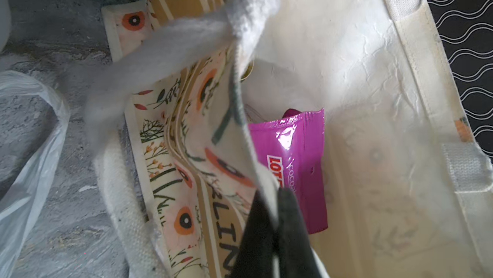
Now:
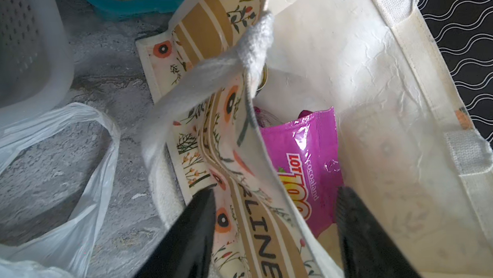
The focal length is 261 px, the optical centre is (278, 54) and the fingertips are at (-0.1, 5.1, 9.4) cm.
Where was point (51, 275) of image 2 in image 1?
out of view
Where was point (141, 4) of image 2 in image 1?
out of view
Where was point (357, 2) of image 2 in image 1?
out of view
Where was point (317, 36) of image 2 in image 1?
[312, 24]
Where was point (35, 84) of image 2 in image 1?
out of view
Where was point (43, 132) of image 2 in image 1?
out of view
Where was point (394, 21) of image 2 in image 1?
[399, 15]
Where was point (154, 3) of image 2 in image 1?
out of view
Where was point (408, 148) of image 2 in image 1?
[400, 157]
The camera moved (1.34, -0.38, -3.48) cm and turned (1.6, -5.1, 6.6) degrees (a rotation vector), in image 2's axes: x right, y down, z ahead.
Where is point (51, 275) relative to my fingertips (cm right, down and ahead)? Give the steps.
In image 1: out of view, so can't triangulate
Estimated depth ≈ 20.4 cm
Right of the camera ≈ -17.8 cm
Down from the camera ≈ 16.1 cm
From the fingertips = (right, down, depth) - fingertips = (-17.8, 16.1, 20.4) - (-0.1, 5.1, 9.4) = (-17.7, 11.0, 11.0) cm
If I closed now, would that point be between the fingertips? no
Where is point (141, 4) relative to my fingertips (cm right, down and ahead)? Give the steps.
In image 1: out of view, so can't triangulate
Estimated depth ≈ 26.1 cm
Right of the camera ≈ -13.7 cm
Down from the camera ≈ -4.7 cm
From the fingertips = (right, down, depth) - fingertips = (-13.7, -4.7, 26.1) - (-0.1, 5.1, 9.4) = (-13.6, -9.8, 16.7) cm
If I closed now, would that point be between the fingertips? no
